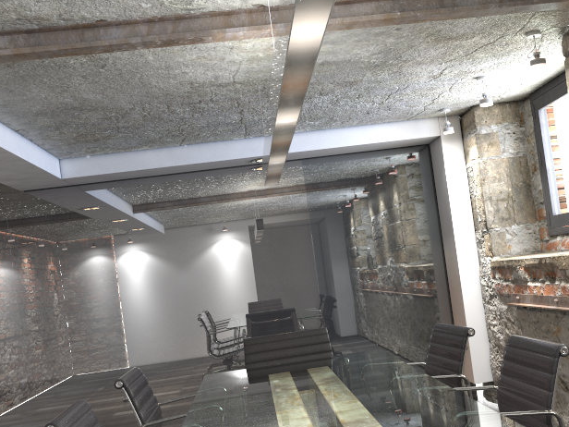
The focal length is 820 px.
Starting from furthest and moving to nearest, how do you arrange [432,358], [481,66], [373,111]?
[373,111]
[481,66]
[432,358]

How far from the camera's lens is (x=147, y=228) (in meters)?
6.19

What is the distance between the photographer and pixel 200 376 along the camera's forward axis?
612 centimetres

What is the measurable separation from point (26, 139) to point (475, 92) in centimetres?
276

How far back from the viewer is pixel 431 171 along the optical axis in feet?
20.6

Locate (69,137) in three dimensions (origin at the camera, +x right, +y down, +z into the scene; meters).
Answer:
(-1.29, -0.46, 5.07)

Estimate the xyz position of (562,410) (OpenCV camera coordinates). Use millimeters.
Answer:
(1582, 1121, 4520)

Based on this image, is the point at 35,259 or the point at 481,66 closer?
the point at 481,66

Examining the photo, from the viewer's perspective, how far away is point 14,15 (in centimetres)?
287

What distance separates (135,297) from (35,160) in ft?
4.76

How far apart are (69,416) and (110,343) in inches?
145

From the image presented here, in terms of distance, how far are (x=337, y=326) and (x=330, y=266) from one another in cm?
46

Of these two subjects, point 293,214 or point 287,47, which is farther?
point 293,214

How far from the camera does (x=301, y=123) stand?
5532mm

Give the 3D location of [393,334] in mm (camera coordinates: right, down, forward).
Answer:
(834, 919, 6178)

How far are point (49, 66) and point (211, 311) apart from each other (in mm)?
2989

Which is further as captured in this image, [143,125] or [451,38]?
[143,125]

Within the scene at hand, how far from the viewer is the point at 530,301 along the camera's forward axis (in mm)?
4769

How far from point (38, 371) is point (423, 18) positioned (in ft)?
13.8

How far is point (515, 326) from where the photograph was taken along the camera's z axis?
16.9 ft

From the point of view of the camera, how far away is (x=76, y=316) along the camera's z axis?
20.1 ft

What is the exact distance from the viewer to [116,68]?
3681mm

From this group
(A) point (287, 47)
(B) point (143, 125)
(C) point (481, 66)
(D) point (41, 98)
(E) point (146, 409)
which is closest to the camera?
(A) point (287, 47)
